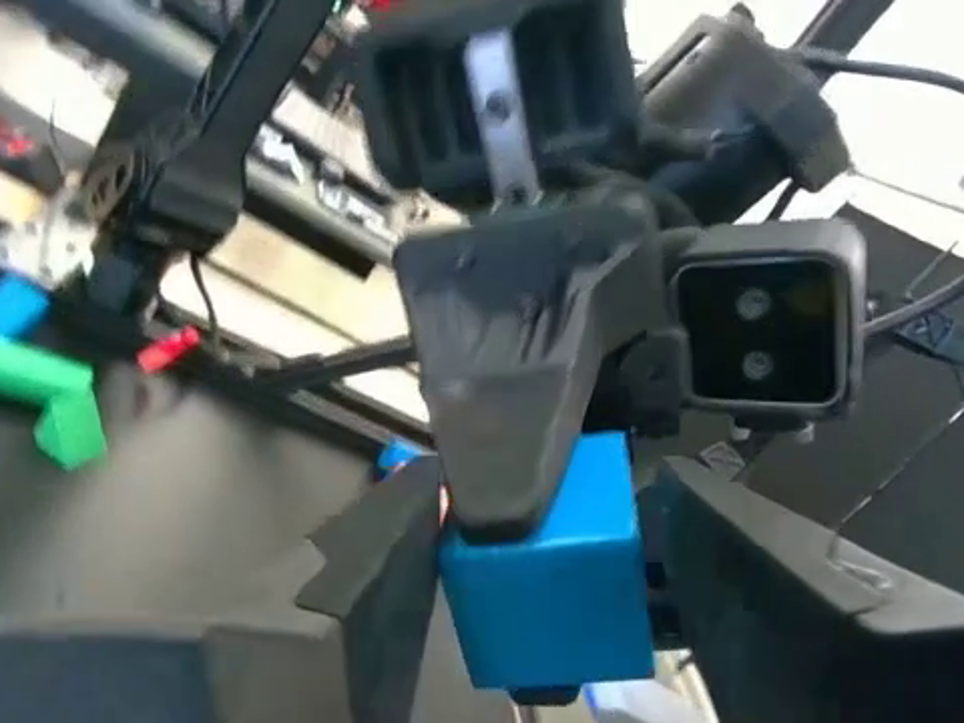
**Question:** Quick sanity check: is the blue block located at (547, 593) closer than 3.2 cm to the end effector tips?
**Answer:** Yes

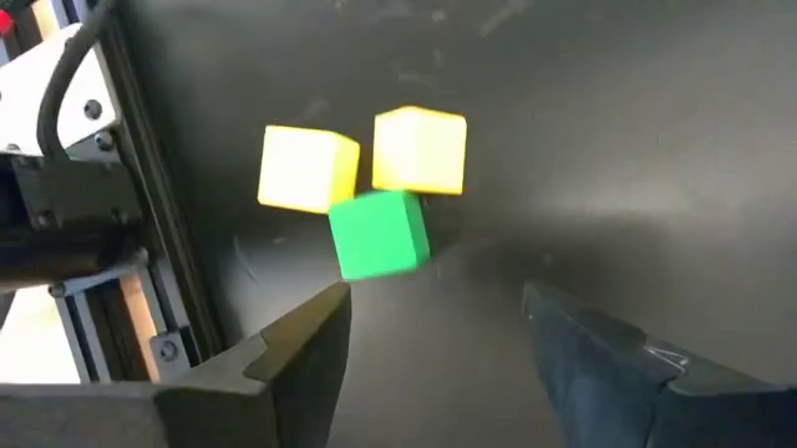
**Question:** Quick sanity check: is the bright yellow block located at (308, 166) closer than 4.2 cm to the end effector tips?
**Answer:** No

